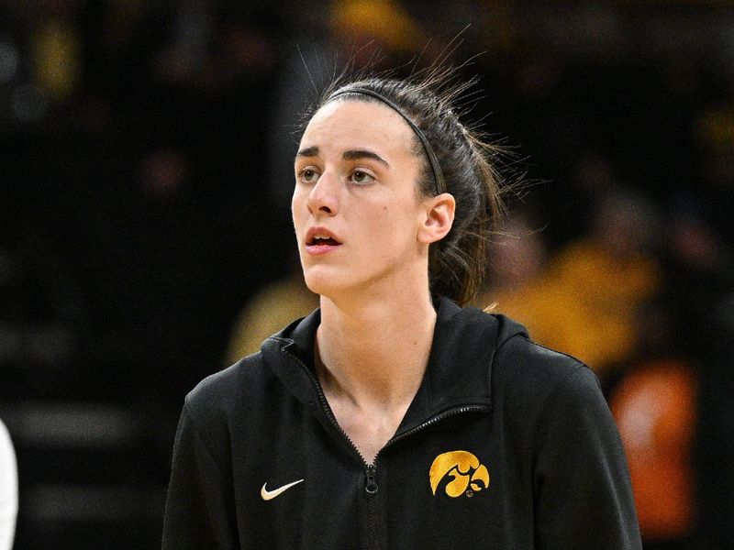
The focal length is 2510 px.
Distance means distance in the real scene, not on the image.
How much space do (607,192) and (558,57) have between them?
2730 mm

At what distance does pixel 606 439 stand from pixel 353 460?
644 mm

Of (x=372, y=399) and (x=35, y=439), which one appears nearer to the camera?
(x=372, y=399)

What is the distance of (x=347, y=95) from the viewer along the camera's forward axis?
272 inches

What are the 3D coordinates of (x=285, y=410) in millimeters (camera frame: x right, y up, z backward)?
(-214, -356, -6613)

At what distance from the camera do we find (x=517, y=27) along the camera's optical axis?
59.2 ft

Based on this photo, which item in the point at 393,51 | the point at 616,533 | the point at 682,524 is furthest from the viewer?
the point at 393,51

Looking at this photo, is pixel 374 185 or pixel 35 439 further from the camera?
pixel 35 439

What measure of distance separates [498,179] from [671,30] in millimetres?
12176

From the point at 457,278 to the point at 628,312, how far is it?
720 centimetres

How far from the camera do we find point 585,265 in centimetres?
1495

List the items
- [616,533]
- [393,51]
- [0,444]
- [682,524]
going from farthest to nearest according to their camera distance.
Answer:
[393,51] → [682,524] → [0,444] → [616,533]

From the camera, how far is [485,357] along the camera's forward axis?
21.5ft

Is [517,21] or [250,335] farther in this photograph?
[517,21]

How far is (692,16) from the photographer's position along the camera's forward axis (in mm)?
19625

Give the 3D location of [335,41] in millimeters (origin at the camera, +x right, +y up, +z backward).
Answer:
(-198, 1459, -15719)

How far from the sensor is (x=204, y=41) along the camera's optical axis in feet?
55.3

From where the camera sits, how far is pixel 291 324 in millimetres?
7031

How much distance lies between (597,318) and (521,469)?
827 cm

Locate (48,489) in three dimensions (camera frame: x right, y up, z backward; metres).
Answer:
(-1.85, -1.25, -14.58)

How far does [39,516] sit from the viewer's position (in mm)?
14305

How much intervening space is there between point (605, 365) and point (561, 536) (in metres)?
8.04

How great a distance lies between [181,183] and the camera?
15250mm
